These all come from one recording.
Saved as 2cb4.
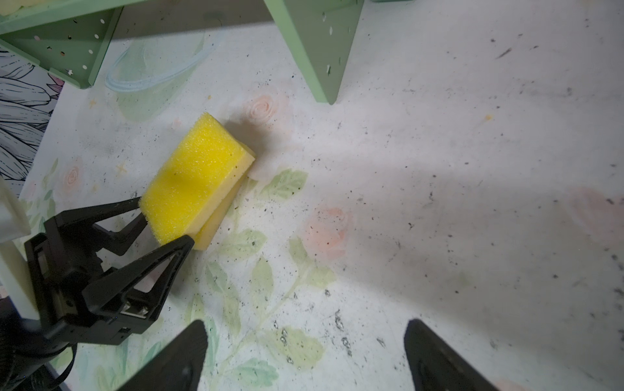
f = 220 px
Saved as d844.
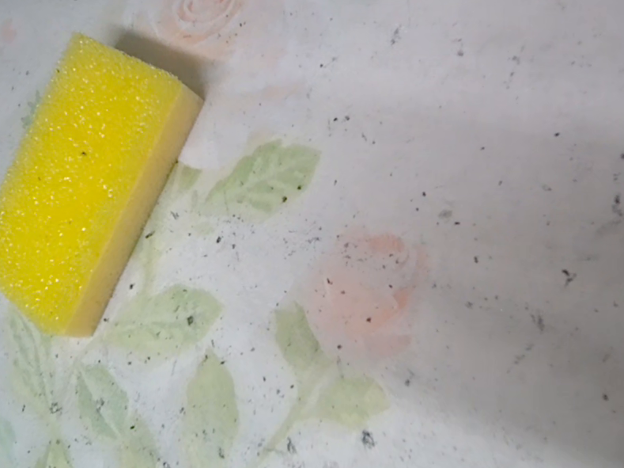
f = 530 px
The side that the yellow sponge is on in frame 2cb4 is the left.
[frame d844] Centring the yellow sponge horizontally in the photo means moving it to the right.
